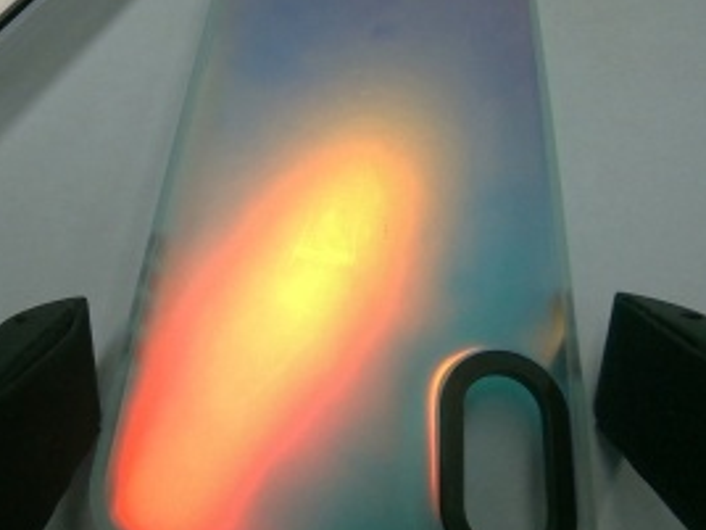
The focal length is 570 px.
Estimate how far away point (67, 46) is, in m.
0.137
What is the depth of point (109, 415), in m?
0.097
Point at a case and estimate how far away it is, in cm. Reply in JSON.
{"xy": [351, 317], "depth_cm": 10.4}
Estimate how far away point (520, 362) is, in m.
0.097
